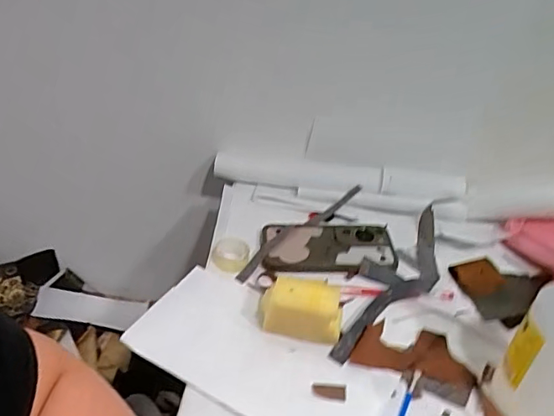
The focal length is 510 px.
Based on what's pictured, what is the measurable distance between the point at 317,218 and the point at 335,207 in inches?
1.17

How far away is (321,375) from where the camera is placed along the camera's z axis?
0.483 metres

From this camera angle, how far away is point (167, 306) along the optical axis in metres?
0.541

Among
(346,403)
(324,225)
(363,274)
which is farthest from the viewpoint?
(324,225)

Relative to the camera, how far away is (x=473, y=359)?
0.515 meters

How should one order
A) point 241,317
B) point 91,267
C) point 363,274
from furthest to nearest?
point 91,267, point 363,274, point 241,317

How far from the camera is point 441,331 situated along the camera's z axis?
53.4 cm

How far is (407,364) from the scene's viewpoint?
1.639 feet

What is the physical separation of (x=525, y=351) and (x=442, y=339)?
0.095m

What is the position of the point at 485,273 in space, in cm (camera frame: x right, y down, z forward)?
(25.8, 8.1, 63.1)

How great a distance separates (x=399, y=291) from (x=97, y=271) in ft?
1.973

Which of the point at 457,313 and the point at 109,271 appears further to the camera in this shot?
the point at 109,271

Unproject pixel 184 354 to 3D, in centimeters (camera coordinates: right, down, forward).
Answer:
(-9.0, 14.2, 49.5)

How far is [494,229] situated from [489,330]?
0.628 ft

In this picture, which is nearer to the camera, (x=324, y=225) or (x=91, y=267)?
(x=324, y=225)

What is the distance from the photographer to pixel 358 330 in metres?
0.529

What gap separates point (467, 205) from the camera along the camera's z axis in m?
0.683

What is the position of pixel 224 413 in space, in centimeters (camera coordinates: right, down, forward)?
(-4.6, 18.1, 44.9)

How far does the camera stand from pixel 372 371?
19.46 inches

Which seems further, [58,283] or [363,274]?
[58,283]

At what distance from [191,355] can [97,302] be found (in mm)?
539

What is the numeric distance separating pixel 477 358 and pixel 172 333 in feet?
1.008

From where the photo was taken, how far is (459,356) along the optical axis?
1.691 feet
